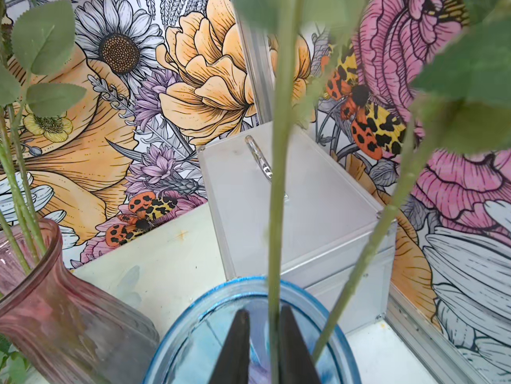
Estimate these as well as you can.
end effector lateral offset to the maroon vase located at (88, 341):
17.3 centimetres left.
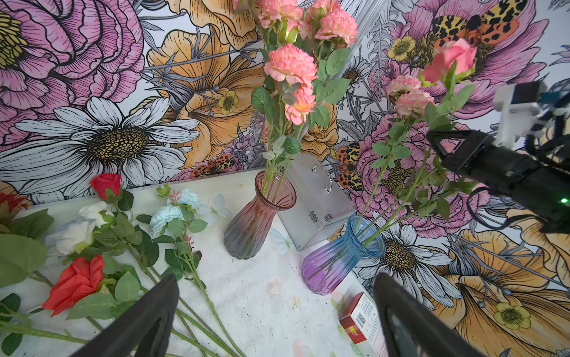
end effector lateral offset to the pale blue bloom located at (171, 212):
23.9 centimetres left.
